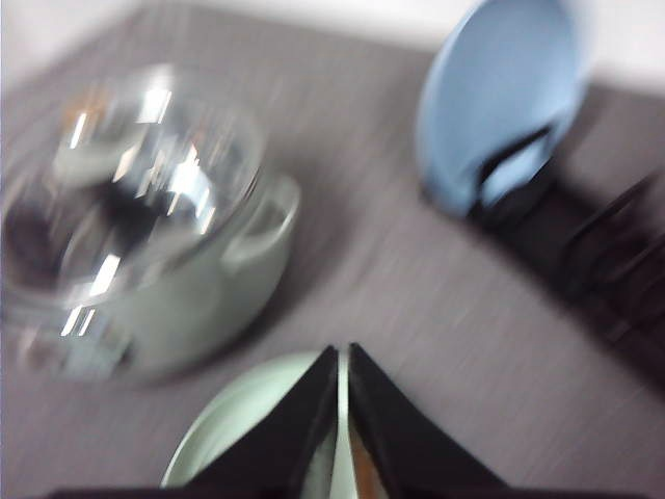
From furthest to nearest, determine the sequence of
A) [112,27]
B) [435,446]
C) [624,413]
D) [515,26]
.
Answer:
1. [112,27]
2. [515,26]
3. [624,413]
4. [435,446]

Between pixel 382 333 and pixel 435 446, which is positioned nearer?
pixel 435 446

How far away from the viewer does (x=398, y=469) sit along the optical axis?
71 mm

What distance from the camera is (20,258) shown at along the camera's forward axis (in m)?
0.407

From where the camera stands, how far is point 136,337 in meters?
0.355

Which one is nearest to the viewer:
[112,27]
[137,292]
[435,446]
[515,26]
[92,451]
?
[435,446]

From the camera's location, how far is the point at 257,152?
15.77 inches

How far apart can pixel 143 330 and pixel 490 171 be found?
1.113ft

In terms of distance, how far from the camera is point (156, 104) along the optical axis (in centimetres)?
45.3

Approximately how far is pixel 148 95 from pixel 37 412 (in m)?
0.307

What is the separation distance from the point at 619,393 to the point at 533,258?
139mm

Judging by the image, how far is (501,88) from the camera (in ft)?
1.534

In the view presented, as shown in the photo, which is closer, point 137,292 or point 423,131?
point 137,292

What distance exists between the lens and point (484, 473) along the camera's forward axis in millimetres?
71

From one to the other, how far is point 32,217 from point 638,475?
543 mm

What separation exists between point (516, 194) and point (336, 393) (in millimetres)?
446

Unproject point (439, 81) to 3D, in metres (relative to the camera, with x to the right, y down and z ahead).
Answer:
(0.083, -0.142, 0.401)

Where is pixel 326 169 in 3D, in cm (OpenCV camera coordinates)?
(-1.9, -9.9, 59.7)

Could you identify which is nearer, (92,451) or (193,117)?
(92,451)

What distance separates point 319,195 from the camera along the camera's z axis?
0.567 m

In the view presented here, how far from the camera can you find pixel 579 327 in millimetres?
419

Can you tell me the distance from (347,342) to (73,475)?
0.816 feet

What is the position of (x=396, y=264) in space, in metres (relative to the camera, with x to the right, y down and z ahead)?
(0.057, 0.017, 0.487)
